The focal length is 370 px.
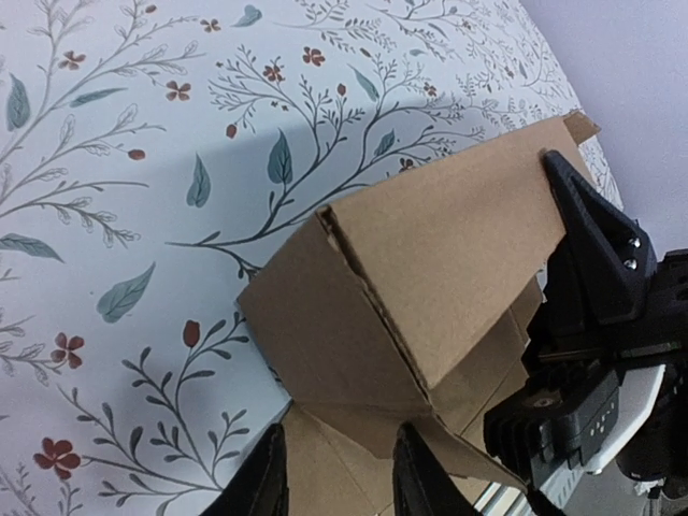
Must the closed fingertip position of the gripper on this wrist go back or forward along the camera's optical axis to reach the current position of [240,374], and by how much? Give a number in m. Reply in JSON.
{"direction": "forward", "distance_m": 0.058}

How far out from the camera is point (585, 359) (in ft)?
0.459

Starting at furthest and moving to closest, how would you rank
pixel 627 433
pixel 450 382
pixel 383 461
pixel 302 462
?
pixel 450 382, pixel 383 461, pixel 302 462, pixel 627 433

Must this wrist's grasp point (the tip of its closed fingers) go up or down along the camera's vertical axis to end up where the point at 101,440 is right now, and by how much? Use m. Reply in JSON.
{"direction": "down", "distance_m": 0.023}

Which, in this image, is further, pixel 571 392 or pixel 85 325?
pixel 85 325

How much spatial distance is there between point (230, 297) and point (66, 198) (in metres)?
0.087

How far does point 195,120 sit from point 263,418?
0.478 feet

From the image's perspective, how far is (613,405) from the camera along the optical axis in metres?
0.093

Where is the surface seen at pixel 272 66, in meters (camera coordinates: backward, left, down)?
(-0.195, 0.040, -0.110)

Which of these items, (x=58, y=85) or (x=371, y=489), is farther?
(x=371, y=489)

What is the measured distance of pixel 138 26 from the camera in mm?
156

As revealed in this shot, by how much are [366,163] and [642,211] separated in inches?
24.83

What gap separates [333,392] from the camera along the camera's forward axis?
0.116 m

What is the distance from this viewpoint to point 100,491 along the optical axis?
106 millimetres

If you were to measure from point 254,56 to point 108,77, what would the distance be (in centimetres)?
8.5

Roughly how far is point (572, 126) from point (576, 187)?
107 millimetres

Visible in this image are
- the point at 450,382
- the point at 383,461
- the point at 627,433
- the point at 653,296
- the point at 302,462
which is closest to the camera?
the point at 627,433

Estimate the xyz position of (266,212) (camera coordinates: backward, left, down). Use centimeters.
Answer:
(-17.5, 3.6, -2.0)

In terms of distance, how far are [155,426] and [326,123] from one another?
181mm

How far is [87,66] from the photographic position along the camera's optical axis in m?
0.138

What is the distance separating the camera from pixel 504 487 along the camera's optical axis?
219 millimetres

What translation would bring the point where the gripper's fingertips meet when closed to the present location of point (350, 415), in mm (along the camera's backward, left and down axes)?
(-28, -3, 5)

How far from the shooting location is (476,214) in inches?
4.13

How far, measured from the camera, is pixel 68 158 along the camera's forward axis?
12.9 centimetres

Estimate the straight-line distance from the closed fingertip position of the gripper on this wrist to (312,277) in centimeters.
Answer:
4.7

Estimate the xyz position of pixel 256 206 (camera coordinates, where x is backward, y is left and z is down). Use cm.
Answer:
(-17.2, 4.1, -2.2)
